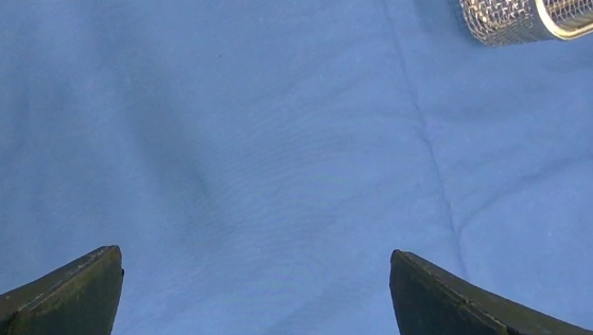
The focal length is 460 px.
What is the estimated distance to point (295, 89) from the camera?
0.991ft

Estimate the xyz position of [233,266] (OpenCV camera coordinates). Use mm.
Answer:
(-40, 64, 288)

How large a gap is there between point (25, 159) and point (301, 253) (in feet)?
0.580

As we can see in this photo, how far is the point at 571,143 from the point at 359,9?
21.6 cm

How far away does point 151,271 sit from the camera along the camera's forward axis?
26.9 cm

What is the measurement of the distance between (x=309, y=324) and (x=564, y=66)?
11.38 inches

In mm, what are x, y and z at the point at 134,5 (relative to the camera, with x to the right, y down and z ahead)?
(-94, -93, 264)

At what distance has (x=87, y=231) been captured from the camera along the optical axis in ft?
0.836

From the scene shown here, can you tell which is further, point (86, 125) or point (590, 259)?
point (590, 259)

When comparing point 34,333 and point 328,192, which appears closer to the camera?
point 34,333

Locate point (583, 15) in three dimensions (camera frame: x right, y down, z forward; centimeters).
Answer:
(20.7, -10.9, 35.5)

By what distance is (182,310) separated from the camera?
0.276 meters

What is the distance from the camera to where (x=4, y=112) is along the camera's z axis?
23.9 centimetres

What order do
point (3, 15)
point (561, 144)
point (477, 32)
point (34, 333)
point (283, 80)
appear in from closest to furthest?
point (34, 333), point (3, 15), point (283, 80), point (477, 32), point (561, 144)

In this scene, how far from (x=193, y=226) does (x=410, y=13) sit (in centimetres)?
20.8

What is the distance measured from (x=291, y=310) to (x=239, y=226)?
0.225ft

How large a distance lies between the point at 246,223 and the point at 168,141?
7.1 centimetres

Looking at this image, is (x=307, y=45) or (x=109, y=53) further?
(x=307, y=45)

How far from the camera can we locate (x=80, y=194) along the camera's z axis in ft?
0.831

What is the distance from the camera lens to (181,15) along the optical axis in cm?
27.4

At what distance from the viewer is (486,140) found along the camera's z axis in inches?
14.20

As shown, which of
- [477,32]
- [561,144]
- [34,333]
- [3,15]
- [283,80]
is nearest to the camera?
[34,333]

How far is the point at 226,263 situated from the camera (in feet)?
0.940
